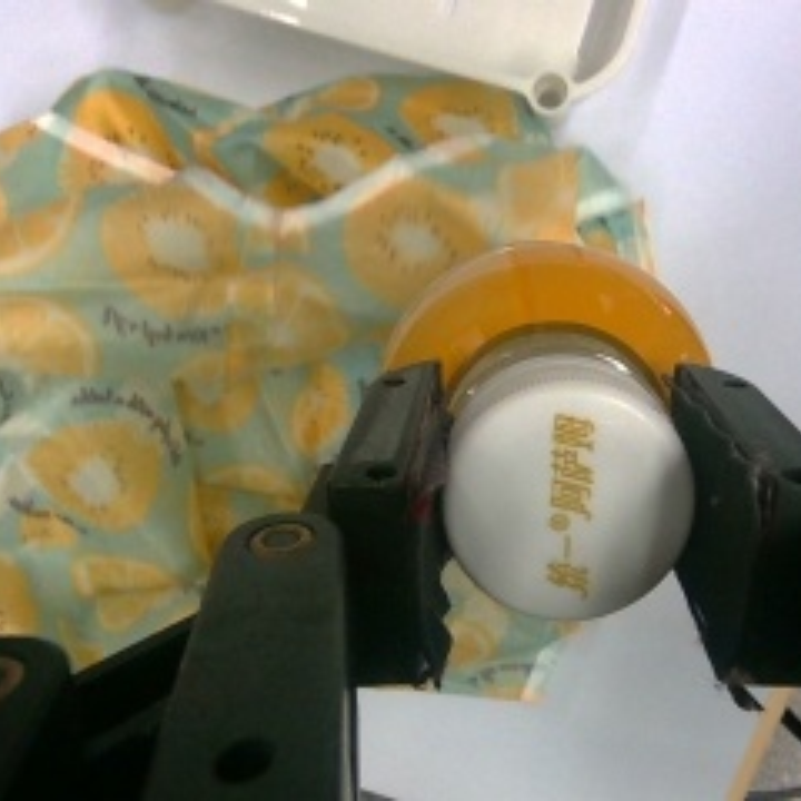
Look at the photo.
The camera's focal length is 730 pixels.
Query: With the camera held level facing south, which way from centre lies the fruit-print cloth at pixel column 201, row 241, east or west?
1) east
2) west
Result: 1
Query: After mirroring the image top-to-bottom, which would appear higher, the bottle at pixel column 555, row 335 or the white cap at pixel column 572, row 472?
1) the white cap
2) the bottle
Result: 1
